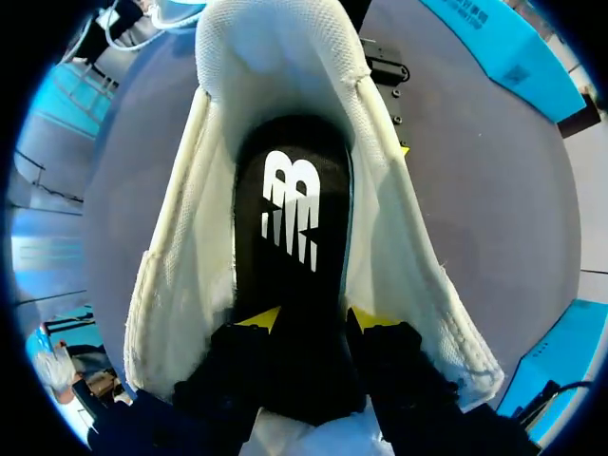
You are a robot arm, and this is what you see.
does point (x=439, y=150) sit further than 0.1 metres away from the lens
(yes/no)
Yes
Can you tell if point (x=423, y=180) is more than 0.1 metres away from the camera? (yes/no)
Yes
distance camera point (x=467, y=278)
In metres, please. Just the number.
0.131
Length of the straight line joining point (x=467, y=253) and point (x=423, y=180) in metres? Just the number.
0.072
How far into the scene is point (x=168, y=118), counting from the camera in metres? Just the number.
0.140
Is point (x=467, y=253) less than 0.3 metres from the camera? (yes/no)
Yes
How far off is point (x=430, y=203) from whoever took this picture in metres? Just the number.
0.134
